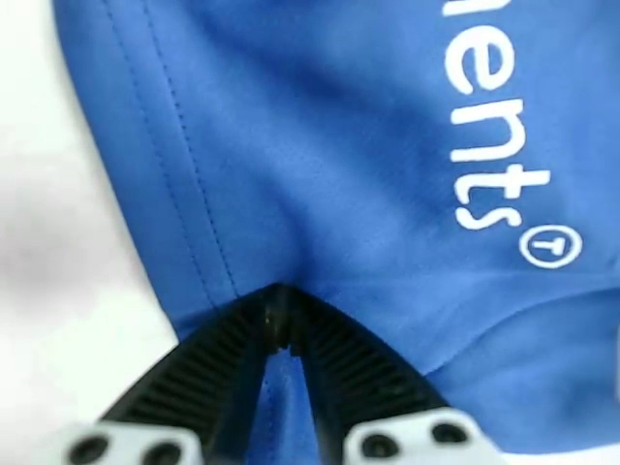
**Question:** Could you estimate how far pixel (92, 288) is from the camera in centimeters? Number only.
**Answer:** 11.8

**Question:** Camera-to-pixel (35, 367) range in centimeters? Number only.
**Answer:** 13.0

**Question:** whats closer to the camera pixel (269, 134) or pixel (464, 358)
**Answer:** pixel (269, 134)

**Question:** distance camera pixel (118, 263)
Give it in centimeters. Number only.
**Answer:** 11.8

**Question:** How far does the camera sit from pixel (99, 98) in centimeters? Number only.
**Answer:** 9.9

**Question:** What's the distance from my viewpoint to pixel (475, 373) in centimeters? Number only.
**Answer:** 13.1

